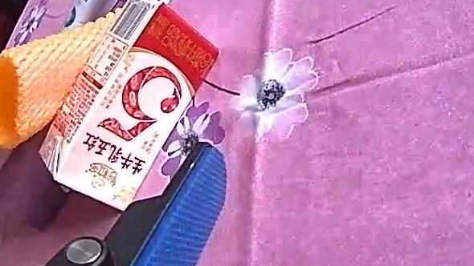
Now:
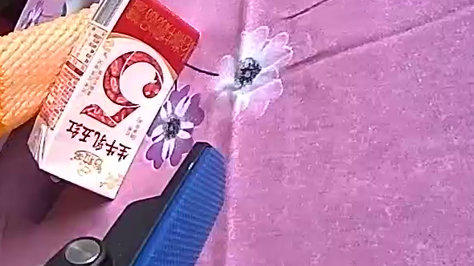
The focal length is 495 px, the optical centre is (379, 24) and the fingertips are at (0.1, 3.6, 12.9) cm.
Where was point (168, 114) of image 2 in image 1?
[186, 130]
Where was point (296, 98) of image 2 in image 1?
[322, 124]
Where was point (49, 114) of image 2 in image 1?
[65, 126]
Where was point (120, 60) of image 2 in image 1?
[140, 74]
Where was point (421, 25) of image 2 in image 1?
[450, 59]
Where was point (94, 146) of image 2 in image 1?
[109, 159]
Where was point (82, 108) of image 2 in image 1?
[99, 121]
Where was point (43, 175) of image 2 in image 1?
[55, 185]
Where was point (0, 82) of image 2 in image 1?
[18, 92]
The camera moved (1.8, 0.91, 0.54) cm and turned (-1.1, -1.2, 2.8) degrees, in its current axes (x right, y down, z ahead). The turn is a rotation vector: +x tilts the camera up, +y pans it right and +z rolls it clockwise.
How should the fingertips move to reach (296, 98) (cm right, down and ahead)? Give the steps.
In image 1: (322, 124)
Lens distortion: small
Corrected for the turn = (322, 124) rotated by (1.1, 1.2, -2.8) degrees = (337, 116)
Shift in x = 337 - 296 = 41 px
Pixels from centre = 337 - 379 = -42 px
Depth = (focal length × move right - pixels from centre × move ahead) / shift = (495 × 1.8 - (-42) × 0.54) / 41 = (891 - (-22.68)) / 41 = 913.68 / 41 = 22.3 cm
Right of the camera = (x - centre x) × depth / focal length = (296 - 379) × 22.3 / 495 = -3.7 cm
Down from the camera = (y - centre y) × depth / focal length = (98 - 24) × 22.3 / 495 = 3.3 cm
Offset = (right, down, depth) - fingertips = (-3.7, 3.3, 22.3) - (0.1, 3.6, 12.9) = (-3.8, -0.3, 9.4) cm
Would closing now pinch that exact spot? no
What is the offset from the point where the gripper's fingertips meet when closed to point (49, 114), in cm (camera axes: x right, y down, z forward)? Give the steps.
In image 1: (65, 126)
Lens distortion: too large to triangulate
Estimated depth ≈ 21.8 cm
Right of the camera ≈ -17.6 cm
Down from the camera ≈ 4.8 cm
Offset = (right, down, depth) - fingertips = (-17.6, 4.8, 21.8) - (0.1, 3.6, 12.9) = (-17.7, 1.2, 8.9) cm
Would closing now pinch that exact spot? no
